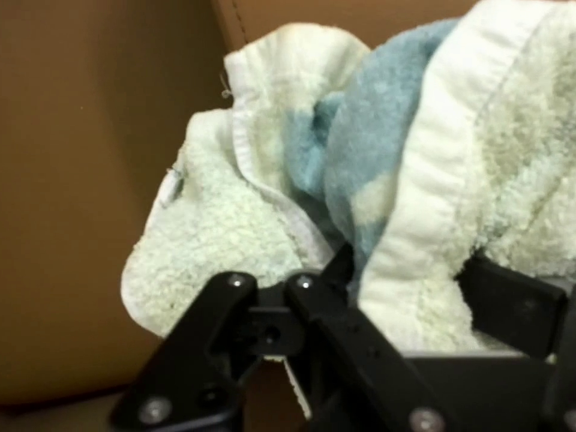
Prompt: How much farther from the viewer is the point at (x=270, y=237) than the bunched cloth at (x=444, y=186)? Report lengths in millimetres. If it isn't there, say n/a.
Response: about 32 mm

